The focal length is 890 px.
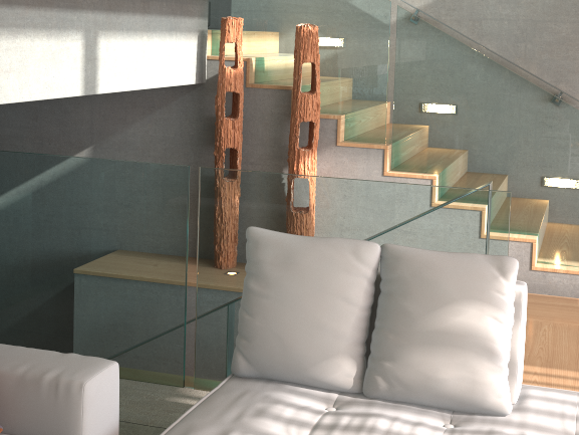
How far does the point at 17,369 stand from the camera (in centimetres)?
273

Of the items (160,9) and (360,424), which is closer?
(360,424)

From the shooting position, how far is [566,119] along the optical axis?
17.5ft

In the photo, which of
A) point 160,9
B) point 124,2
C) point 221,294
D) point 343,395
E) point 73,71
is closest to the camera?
point 343,395

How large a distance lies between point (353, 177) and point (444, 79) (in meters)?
0.86

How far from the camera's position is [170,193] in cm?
394

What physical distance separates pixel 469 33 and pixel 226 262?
143 inches

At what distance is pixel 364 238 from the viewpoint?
3.67m

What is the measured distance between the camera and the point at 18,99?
13.6ft

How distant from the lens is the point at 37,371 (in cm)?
271

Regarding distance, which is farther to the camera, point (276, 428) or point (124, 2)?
point (124, 2)

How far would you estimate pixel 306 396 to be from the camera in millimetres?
3015

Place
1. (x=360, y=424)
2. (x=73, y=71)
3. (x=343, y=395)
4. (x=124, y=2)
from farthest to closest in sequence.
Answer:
(x=124, y=2) > (x=73, y=71) > (x=343, y=395) > (x=360, y=424)

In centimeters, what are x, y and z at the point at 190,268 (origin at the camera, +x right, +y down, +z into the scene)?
(-64, 32, 598)

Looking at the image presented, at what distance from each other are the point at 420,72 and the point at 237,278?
230cm

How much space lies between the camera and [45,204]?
4152 millimetres

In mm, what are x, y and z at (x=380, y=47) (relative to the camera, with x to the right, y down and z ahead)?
(586, -1092, 5635)

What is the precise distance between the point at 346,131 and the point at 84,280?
2.26 m

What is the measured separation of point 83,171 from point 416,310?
1824 mm

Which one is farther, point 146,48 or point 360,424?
point 146,48

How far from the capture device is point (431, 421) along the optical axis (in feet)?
9.36

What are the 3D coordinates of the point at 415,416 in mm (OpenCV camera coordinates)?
(402, 621, 2873)

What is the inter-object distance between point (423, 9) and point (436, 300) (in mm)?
4377
